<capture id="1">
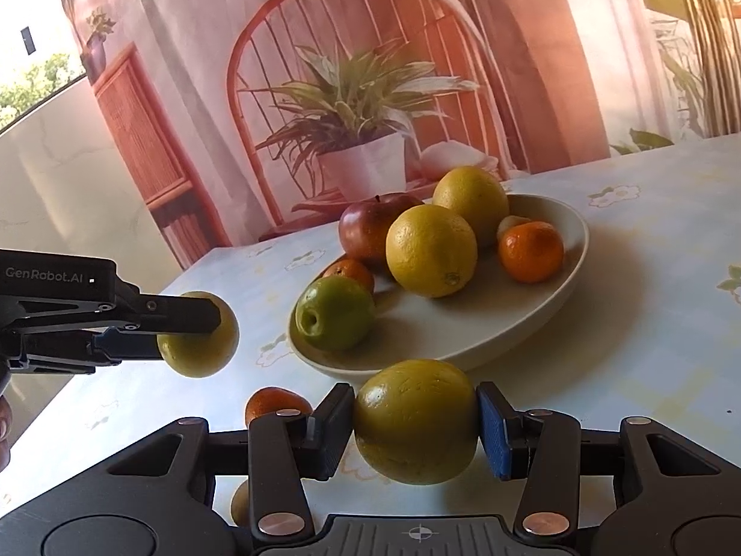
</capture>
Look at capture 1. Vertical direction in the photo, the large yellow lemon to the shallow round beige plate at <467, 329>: down.
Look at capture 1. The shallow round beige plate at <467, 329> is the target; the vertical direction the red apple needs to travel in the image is down.
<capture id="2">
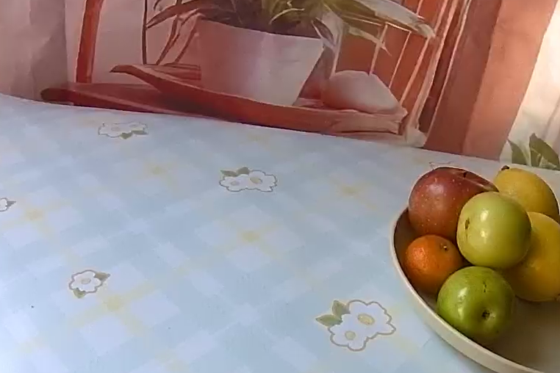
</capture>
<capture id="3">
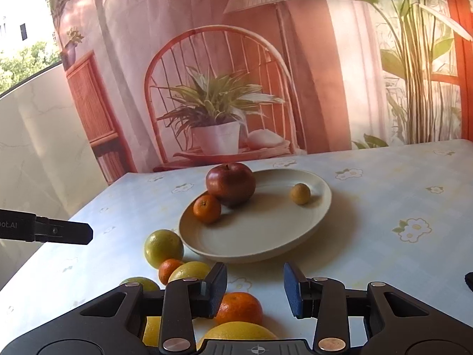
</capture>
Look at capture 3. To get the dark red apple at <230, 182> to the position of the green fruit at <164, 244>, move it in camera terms 70 millimetres left, 76 millimetres down and 74 millimetres back.
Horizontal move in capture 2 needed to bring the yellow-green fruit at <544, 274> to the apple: left.
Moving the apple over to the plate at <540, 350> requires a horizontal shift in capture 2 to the right.
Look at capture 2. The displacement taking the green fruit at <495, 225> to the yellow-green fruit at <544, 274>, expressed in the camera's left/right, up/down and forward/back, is 37 millimetres right, 28 millimetres down and 24 millimetres forward.
